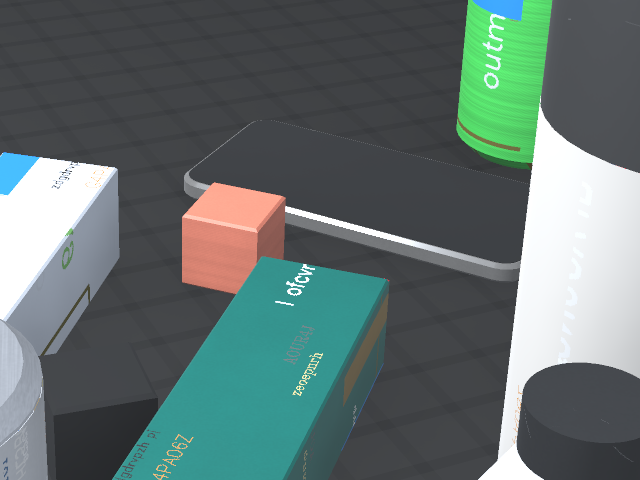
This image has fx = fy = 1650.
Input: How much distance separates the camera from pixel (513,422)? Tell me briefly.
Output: Approximately 0.430 m.
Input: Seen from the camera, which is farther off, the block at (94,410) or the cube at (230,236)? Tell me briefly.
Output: The cube, I'd say.
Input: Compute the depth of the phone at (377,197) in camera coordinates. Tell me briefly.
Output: Depth: 0.659 m.
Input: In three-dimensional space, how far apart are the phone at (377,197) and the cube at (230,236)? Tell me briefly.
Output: Straight line: 0.088 m.
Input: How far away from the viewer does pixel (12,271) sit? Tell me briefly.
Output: Close to 0.536 m.
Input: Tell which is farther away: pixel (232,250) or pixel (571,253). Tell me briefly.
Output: Pixel (232,250) is further.
